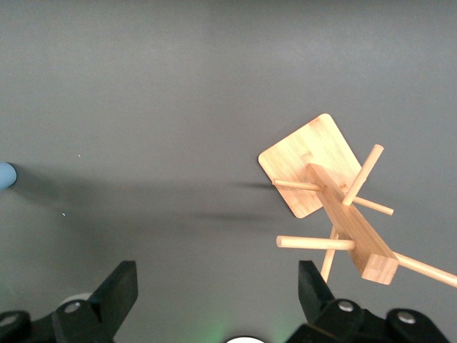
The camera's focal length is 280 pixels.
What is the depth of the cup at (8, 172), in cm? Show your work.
Real span ≈ 5.6 cm
Opposite edges: (8, 163), (8, 188)
Span in pixels = 188 - 163 = 25 px
Depth = focal length · real span / span in pixels = 280 · 5.6 / 25 = 62.7 cm
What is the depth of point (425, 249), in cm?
57.1
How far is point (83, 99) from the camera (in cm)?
57.1
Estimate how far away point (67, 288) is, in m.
0.689
